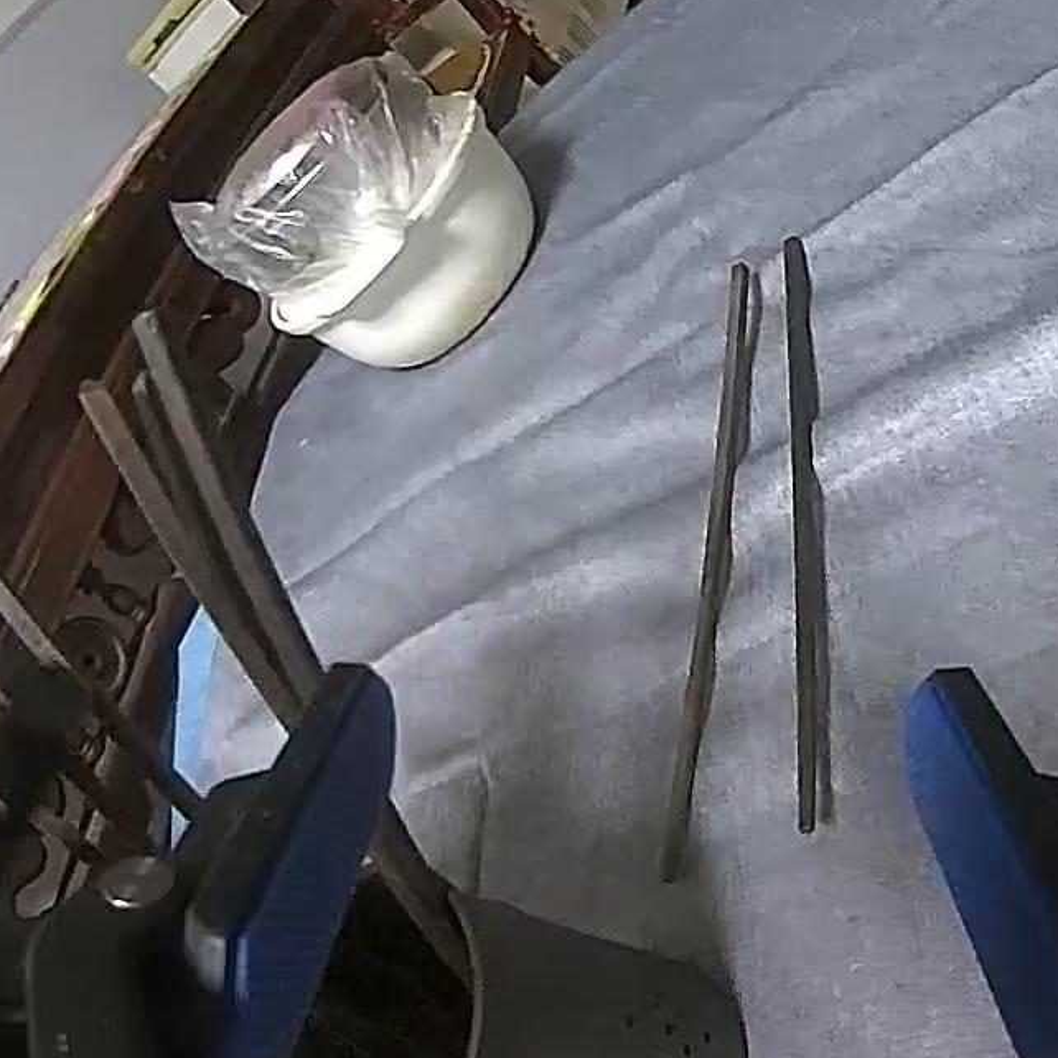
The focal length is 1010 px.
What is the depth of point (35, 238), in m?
1.617
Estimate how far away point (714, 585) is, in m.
0.338
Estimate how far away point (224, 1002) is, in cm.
6.8
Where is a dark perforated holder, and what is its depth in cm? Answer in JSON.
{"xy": [572, 1050], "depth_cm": 18.6}
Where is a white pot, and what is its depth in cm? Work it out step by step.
Location: (440, 276)
Endpoints: (337, 350), (522, 183)
Apparent span = sqrt((522 - 337)^2 + (350 - 183)^2) = 249 px
Physical span: about 14.7 cm
Depth = focal length * physical span / apparent span = 1010 * 14.7 / 249 = 59.6 cm
